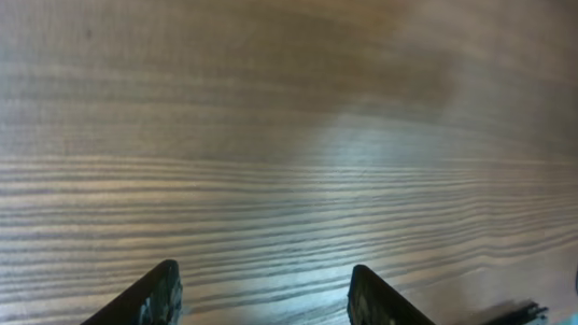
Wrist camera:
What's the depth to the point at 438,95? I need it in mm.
Close to 382 millimeters.
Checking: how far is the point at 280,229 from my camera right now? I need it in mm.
Its depth is about 292 millimeters.
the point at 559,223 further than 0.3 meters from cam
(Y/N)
Y
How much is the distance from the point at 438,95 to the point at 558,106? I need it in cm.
28.5 centimeters
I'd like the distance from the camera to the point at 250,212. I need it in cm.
Approximately 27.4 centimeters.
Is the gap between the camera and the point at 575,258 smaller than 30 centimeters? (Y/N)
N
